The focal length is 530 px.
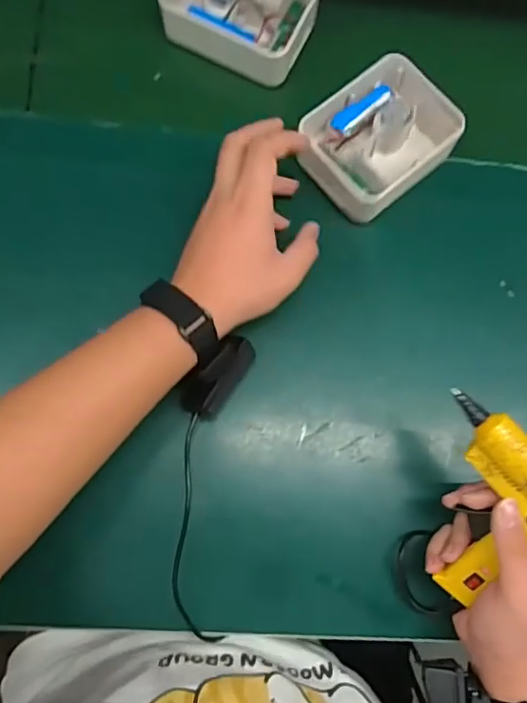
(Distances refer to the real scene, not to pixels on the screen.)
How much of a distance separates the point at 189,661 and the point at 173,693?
0.119ft

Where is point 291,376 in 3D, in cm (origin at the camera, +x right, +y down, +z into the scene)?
(2.6, 2.3, 48.8)

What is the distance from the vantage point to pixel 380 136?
487 millimetres

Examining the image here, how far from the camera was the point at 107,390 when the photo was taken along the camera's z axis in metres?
0.366

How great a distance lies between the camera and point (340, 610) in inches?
17.10

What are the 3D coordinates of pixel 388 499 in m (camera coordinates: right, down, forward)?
(0.109, 0.130, 0.450)

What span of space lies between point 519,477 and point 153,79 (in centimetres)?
48.6

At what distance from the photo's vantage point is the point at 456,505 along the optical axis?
384mm

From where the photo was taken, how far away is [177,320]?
0.387 m

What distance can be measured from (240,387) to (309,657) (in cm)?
24.1

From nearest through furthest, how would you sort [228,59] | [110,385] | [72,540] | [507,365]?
[110,385] → [72,540] → [507,365] → [228,59]

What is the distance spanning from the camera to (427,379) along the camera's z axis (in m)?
0.479

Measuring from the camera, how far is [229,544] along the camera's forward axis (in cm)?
45.3

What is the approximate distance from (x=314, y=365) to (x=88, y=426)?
21.4 centimetres

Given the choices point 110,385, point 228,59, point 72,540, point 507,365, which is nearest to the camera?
point 110,385

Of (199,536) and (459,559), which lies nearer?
(459,559)

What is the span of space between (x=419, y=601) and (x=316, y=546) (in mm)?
97

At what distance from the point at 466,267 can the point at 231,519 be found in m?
0.314

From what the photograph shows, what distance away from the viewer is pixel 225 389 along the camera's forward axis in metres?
0.431

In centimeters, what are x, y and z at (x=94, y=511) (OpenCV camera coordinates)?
(-13.6, 12.9, 42.7)

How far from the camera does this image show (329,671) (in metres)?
0.415

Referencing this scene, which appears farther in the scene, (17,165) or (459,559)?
(17,165)

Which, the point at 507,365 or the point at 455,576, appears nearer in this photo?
the point at 455,576
